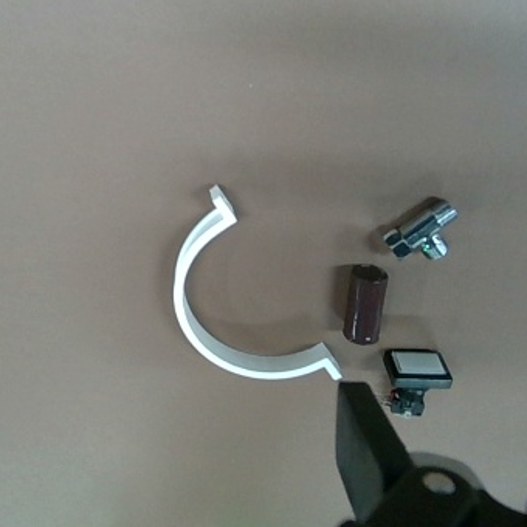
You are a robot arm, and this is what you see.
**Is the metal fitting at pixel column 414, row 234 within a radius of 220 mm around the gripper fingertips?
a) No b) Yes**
a

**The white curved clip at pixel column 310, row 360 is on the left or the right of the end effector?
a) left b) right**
b

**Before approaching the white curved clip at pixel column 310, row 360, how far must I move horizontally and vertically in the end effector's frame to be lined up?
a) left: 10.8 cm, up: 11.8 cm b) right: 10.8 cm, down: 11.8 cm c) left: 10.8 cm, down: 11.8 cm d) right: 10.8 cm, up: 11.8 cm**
b

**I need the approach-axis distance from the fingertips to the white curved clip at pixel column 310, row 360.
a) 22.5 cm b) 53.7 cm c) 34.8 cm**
c

